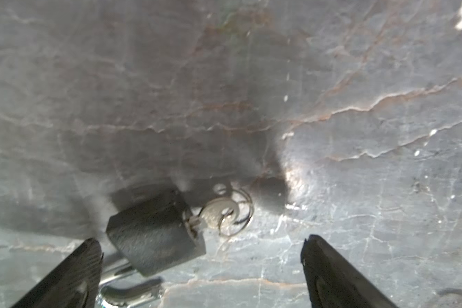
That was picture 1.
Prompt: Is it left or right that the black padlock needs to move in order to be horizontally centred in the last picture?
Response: right

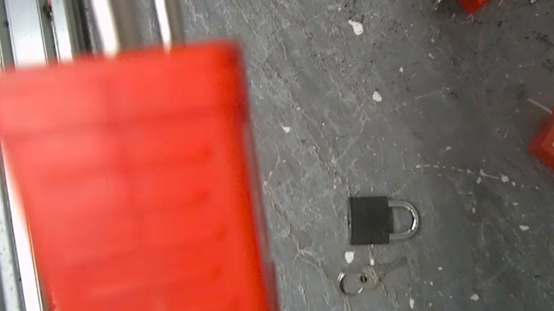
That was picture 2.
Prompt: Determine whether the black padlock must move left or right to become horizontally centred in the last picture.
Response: left

